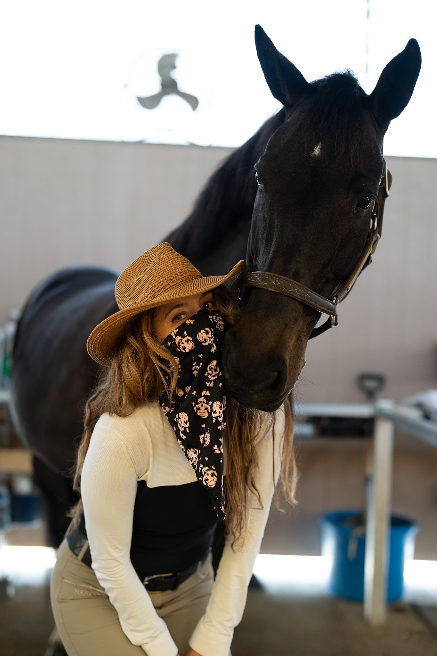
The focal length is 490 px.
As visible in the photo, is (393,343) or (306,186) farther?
(393,343)

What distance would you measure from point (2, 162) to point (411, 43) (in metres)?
2.48

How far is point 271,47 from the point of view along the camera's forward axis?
837 millimetres

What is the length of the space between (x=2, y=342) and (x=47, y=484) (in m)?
0.99

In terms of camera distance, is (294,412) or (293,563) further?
(293,563)

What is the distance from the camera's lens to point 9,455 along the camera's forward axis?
2523 mm

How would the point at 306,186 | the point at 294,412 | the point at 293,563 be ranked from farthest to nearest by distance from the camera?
the point at 293,563 > the point at 294,412 > the point at 306,186

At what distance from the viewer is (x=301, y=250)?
2.29 feet

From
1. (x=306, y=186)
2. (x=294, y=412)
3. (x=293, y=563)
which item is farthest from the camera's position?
(x=293, y=563)

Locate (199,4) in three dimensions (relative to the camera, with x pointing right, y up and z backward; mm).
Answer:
(-105, 1796, -2695)

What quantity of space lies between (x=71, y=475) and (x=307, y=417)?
1256mm

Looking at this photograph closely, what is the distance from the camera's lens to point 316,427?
233 centimetres

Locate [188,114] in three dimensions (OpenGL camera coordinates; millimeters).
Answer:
(-167, 1183, -2699)

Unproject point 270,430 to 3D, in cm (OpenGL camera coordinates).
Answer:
(9, -18, -86)

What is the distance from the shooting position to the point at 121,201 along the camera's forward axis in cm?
274

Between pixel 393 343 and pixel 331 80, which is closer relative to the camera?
pixel 331 80

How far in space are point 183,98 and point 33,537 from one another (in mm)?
2540

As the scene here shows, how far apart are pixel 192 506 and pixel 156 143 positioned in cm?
238

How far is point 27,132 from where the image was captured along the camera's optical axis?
8.98 ft

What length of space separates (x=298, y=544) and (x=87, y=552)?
2.21 meters

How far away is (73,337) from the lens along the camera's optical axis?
1401 millimetres

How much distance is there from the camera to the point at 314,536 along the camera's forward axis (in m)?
2.79

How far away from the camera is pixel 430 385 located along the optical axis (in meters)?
2.79
